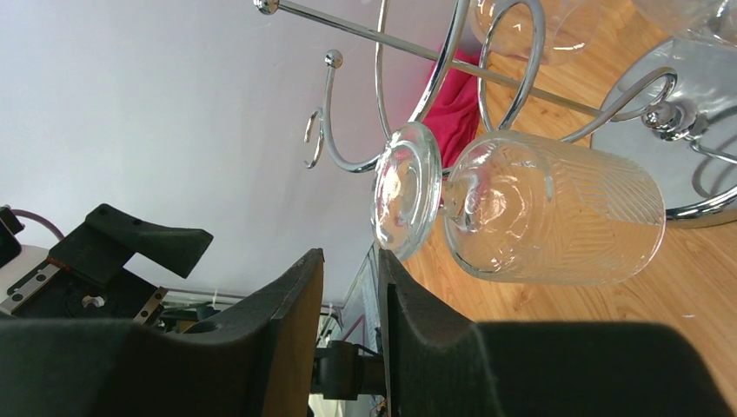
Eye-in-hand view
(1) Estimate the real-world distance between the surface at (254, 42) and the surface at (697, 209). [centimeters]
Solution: Straight line: 55.4 centimeters.
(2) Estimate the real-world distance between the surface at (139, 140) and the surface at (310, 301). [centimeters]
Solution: Straight line: 66.6 centimeters.
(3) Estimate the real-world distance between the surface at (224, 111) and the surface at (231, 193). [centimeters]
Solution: Straight line: 17.8 centimeters.
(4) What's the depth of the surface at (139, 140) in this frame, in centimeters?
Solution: Its depth is about 64.3 centimeters.
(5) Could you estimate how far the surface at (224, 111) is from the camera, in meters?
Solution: Looks like 0.624 meters.
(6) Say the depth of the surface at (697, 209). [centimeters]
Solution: The camera is 24.4 centimeters from the surface at (697, 209).
